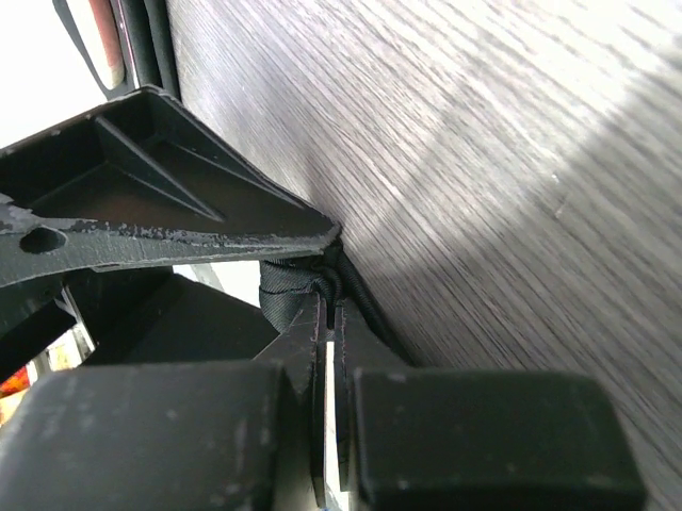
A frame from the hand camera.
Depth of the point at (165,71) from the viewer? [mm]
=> 243 millimeters
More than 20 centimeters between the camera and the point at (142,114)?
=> no
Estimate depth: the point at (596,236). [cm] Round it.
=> 7 centimeters
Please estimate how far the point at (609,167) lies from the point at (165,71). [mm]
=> 250 millimeters
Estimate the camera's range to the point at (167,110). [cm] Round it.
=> 14 centimeters
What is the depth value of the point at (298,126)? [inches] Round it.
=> 5 inches
